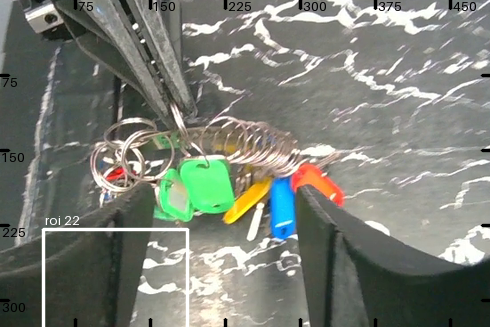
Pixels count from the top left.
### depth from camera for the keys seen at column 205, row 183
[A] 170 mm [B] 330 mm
[A]

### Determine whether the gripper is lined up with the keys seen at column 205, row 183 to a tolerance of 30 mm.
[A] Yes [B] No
[A]

